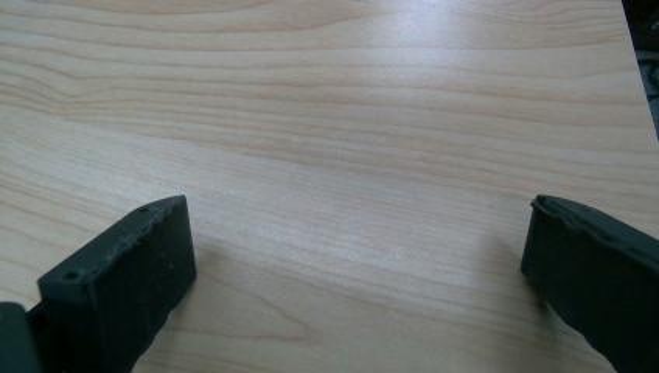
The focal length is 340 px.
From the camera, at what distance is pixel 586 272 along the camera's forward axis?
2.61 inches

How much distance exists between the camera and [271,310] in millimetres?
92

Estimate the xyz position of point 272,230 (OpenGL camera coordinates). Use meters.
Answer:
(-0.017, -0.013, -0.102)

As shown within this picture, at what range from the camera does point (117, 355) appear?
0.193 feet

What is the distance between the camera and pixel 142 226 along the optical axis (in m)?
0.067

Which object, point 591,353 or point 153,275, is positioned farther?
point 591,353

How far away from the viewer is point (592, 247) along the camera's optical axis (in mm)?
64

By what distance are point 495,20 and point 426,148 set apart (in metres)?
0.074

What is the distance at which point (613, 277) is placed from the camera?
0.061 meters

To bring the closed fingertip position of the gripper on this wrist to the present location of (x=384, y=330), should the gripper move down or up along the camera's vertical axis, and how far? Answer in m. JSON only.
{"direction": "down", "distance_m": 0.032}

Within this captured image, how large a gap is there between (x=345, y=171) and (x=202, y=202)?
46 mm

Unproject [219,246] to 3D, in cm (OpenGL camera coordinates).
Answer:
(-3.2, -1.8, -10.0)

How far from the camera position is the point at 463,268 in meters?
0.097

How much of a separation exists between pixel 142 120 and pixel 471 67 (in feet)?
0.409

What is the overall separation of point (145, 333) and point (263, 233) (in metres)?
0.042

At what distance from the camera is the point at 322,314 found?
9.2cm

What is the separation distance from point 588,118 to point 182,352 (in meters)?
0.151

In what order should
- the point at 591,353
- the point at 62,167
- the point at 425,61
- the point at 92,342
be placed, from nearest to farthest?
the point at 92,342 → the point at 591,353 → the point at 62,167 → the point at 425,61

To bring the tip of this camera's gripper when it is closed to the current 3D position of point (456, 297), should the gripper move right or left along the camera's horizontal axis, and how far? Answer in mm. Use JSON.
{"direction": "right", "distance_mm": 27}

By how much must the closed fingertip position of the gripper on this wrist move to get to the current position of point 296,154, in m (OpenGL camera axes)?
(-0.020, 0.017, -0.001)

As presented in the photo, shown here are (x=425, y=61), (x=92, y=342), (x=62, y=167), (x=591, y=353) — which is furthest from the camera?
(x=425, y=61)

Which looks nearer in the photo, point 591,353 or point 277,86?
point 591,353

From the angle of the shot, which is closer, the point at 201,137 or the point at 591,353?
the point at 591,353

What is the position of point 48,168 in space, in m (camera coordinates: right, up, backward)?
(-0.093, 0.006, -0.111)

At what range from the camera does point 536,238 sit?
0.079 m

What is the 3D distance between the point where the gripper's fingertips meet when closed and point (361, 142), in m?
0.022
